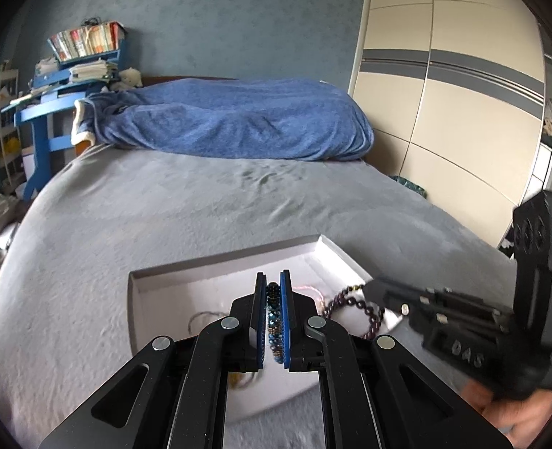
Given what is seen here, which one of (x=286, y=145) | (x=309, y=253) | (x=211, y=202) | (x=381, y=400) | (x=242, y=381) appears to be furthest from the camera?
(x=286, y=145)

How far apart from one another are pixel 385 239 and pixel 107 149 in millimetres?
954

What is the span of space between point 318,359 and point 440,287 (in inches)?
16.42

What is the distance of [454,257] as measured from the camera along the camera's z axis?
1.415ft

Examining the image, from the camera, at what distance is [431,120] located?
109.8 cm

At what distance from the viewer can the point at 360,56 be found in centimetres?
155.0

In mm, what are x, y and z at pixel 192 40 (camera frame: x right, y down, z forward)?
(-600, -1328, 1122)

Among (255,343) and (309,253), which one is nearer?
(255,343)

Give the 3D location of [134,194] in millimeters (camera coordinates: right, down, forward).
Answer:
(-330, -70, 446)

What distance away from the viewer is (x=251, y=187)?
1.859ft

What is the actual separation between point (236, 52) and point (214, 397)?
1.852 meters

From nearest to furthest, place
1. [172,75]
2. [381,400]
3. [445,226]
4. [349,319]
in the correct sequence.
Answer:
[381,400], [349,319], [445,226], [172,75]

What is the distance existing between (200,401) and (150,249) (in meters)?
0.330

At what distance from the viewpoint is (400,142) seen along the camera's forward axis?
54.57 inches

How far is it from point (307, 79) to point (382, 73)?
83.8 centimetres

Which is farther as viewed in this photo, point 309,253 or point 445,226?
point 445,226

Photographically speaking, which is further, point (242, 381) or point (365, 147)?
point (365, 147)

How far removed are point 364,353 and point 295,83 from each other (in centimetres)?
133.5

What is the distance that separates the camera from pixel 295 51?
1.432m

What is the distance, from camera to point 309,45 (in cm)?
143.0

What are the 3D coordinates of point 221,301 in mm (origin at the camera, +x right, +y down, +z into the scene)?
(-68, 96, 260)

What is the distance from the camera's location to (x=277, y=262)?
1.110 ft

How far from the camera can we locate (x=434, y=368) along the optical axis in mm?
193
